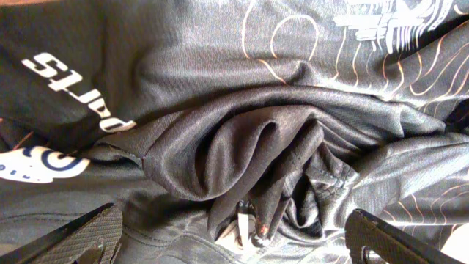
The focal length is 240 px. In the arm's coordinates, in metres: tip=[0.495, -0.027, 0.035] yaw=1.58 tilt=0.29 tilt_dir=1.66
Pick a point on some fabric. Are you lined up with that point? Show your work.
Fabric: pixel (279, 105)
Where the gripper would land: (223, 192)
Offset right in the image ≈ 0.027 m
Offset up in the image ≈ 0.038 m
Image right, in the arm's axes = (cos(yaw), sin(yaw)) = (cos(1.58), sin(1.58)) = (-0.009, 1.000)
Image up, in the arm's axes = (-sin(yaw), cos(yaw)) = (-1.000, -0.009)
Move = offset right × image right + offset up × image up = 0.027 × (-0.009, 1.000) + 0.038 × (-1.000, -0.009) = (-0.038, 0.027) m
Goal = tip + move = (0.495, -0.027) + (-0.038, 0.027) = (0.457, 0.000) m
Length of the move = √((-0.038)² + 0.027²) = 0.047 m
Lined up (within 0.02 m)? 0.047 ≥ 0.02, so no
